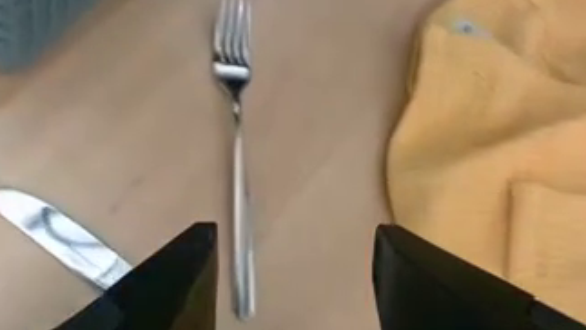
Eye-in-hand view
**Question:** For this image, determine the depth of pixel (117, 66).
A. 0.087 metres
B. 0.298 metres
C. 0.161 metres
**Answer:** B

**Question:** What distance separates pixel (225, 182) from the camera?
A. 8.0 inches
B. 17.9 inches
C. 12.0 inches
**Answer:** C

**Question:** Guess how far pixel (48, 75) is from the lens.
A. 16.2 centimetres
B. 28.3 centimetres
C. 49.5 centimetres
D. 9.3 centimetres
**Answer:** B

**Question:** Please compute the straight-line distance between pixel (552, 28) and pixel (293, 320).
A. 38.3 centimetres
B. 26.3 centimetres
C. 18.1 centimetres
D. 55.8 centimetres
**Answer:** B

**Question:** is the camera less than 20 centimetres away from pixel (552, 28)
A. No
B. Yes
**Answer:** A

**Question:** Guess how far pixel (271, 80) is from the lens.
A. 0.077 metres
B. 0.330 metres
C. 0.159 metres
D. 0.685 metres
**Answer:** B

